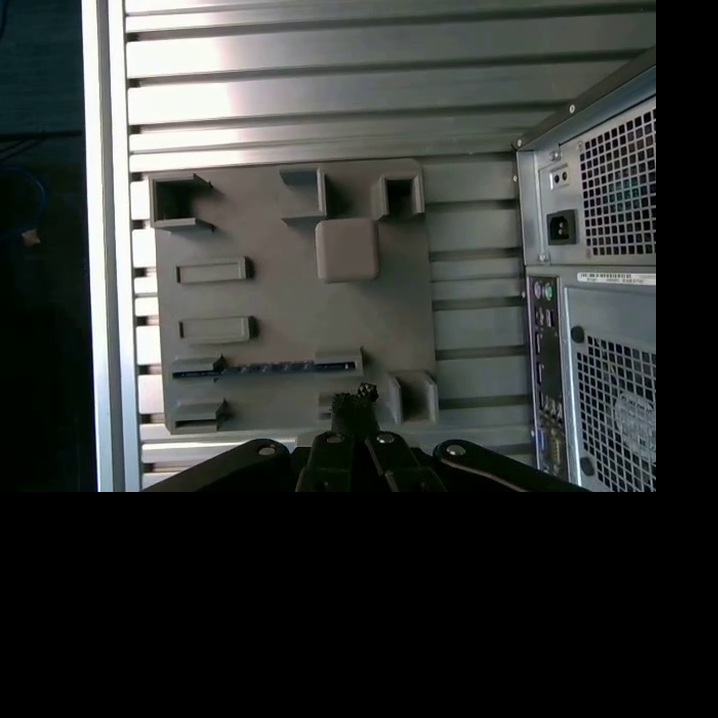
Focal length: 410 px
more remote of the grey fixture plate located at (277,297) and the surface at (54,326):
surface at (54,326)
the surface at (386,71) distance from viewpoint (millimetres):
336
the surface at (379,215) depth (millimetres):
300
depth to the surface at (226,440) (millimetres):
324
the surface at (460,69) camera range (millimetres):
333
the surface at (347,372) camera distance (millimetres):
296
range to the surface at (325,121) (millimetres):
332
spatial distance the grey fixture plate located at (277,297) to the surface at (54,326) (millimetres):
1071
